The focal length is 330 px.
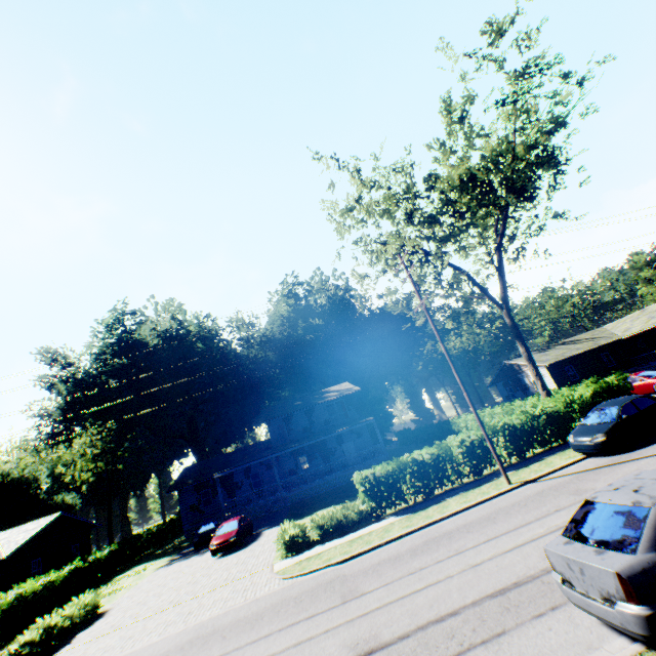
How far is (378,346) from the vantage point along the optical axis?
62250 mm

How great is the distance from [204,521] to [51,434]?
1205 inches

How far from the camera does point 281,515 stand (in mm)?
29422

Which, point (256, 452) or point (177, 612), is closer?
point (177, 612)

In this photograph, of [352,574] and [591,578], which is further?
[352,574]

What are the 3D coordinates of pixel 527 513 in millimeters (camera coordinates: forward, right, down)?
(10523, 6396, 5936)

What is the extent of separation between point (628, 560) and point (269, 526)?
85.7ft

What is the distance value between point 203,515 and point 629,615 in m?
35.1

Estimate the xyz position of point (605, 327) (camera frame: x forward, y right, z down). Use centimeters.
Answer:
(4319, 3651, -7)

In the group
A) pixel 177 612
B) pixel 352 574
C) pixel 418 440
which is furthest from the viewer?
pixel 418 440

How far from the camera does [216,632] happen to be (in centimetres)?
991

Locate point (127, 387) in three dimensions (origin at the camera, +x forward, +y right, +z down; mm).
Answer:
(42062, -25698, 7690)

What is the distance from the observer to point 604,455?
13.5 meters

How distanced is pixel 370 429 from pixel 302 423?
819 inches

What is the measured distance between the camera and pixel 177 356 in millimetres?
49781

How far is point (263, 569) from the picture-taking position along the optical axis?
14750mm

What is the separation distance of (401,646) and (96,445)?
68892mm

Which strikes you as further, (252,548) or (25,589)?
(25,589)

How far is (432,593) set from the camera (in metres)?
7.83

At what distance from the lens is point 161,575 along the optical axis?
2173 centimetres

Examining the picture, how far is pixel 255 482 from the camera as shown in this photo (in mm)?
33562

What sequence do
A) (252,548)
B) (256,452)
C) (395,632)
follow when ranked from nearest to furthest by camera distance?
(395,632)
(252,548)
(256,452)

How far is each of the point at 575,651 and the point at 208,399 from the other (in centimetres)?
4941
